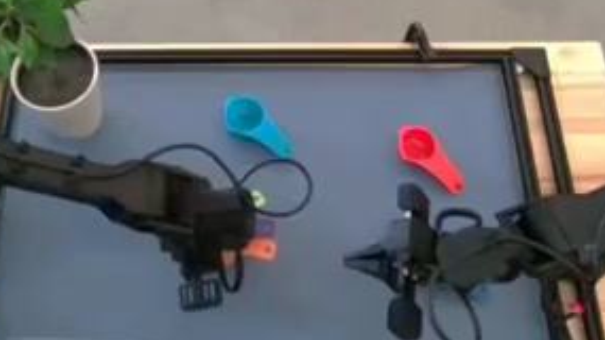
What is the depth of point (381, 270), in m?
0.804
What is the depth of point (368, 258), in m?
0.839
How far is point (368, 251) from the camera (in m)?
0.832
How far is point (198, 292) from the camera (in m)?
0.885
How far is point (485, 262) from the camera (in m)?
0.682
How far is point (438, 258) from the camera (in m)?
0.762
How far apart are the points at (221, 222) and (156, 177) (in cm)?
9.7
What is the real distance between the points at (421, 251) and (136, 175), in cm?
32.6
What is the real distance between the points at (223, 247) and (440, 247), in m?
0.278
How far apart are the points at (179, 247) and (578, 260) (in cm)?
46.2
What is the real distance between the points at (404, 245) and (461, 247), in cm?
6.7
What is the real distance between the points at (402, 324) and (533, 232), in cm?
17.7
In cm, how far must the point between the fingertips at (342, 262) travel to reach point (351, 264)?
1.8
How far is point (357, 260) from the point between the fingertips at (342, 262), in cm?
2.0
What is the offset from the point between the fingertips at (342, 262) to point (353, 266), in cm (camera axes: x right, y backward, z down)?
1.0, 1.9, 0.2
